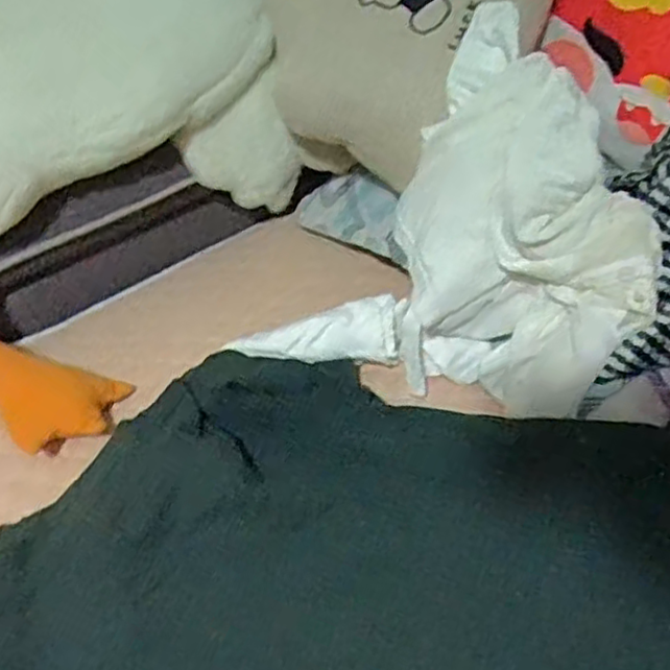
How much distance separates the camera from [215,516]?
628 millimetres

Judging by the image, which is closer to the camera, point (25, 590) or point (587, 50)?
point (25, 590)

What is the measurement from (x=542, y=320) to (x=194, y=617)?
0.390 metres

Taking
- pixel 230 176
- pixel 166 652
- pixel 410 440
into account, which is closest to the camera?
pixel 166 652

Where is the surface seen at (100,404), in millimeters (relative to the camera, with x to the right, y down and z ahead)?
(-233, 70, 705)

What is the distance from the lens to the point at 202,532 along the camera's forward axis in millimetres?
620

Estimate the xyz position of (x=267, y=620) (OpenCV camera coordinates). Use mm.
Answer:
(-56, 237, 579)

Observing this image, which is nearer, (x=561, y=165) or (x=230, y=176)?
(x=561, y=165)

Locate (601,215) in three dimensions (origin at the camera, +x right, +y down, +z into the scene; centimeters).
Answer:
(22.0, -9.7, 60.2)

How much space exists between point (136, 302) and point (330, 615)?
0.437m

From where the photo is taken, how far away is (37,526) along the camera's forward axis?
2.054ft

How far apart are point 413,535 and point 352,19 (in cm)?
51.4

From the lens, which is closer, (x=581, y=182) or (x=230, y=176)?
(x=581, y=182)

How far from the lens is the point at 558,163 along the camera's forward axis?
0.587m

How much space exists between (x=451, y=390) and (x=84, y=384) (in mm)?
370

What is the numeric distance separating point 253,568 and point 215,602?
1.66 inches

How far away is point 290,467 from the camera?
0.650 metres

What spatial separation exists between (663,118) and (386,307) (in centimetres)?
30.5

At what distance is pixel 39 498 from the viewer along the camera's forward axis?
2.126ft

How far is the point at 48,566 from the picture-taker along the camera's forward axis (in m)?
0.600

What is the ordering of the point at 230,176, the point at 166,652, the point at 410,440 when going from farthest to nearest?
1. the point at 230,176
2. the point at 410,440
3. the point at 166,652

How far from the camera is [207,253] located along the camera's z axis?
0.904 m

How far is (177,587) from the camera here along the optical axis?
590mm
